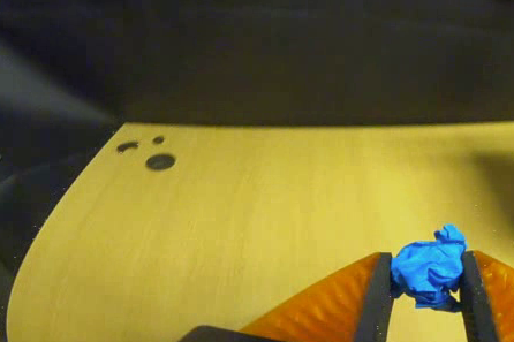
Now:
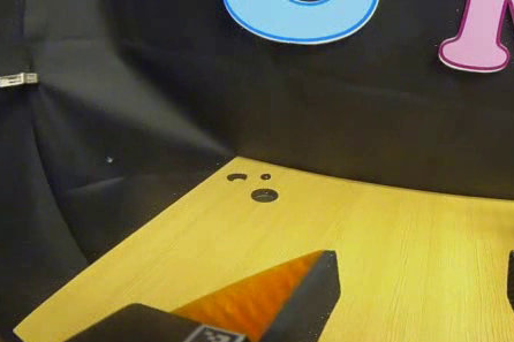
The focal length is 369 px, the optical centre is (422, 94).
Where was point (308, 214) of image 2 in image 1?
[213, 175]
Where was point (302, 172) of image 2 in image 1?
[197, 127]
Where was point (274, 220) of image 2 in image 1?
[177, 188]
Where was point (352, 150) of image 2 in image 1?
[249, 91]
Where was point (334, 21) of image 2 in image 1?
out of view
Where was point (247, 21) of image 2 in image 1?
out of view
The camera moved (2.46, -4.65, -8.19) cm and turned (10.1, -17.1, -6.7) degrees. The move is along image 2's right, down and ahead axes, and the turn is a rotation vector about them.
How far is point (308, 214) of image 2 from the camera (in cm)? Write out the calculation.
Match in image 1: (213, 175)
Lens distortion: too large to triangulate
Estimated depth ≈ 60.4 cm
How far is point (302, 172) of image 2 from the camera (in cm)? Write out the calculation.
Match in image 1: (197, 127)
Lens distortion: too large to triangulate
Estimated depth ≈ 75.2 cm
